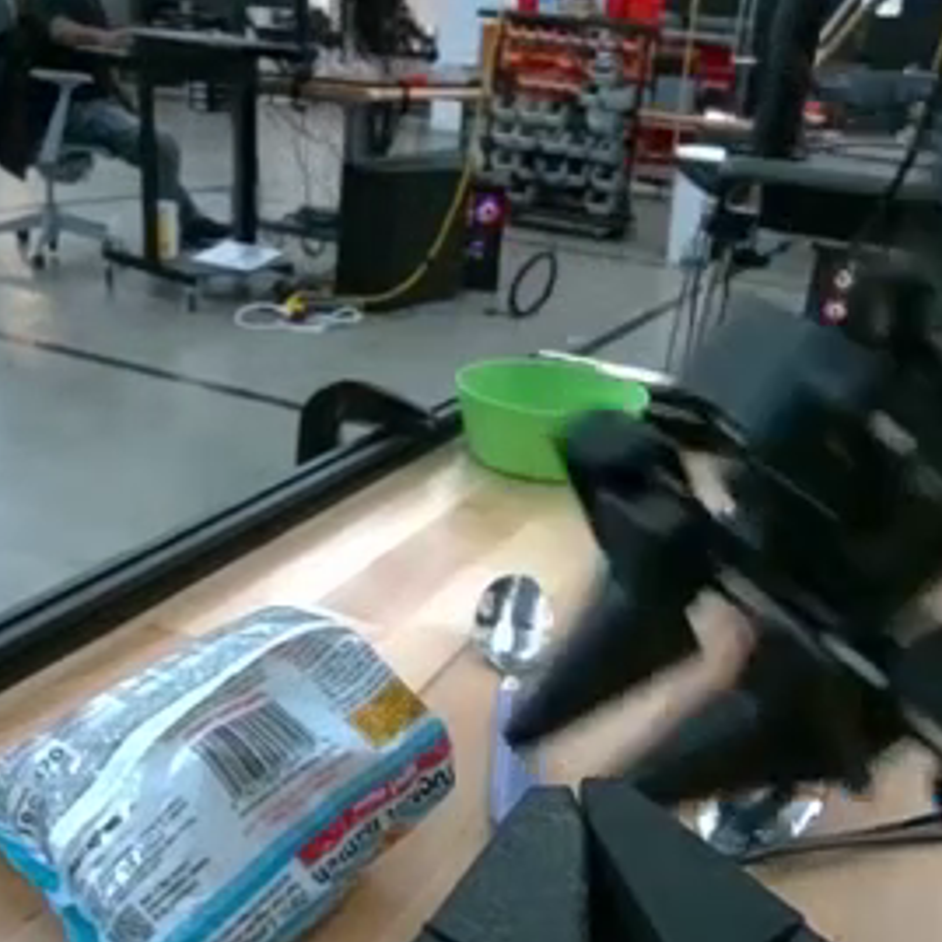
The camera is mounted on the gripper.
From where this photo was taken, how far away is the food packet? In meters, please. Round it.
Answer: Relative to the camera, the food packet sits at a depth of 0.29 meters.
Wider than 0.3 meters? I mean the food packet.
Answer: No.
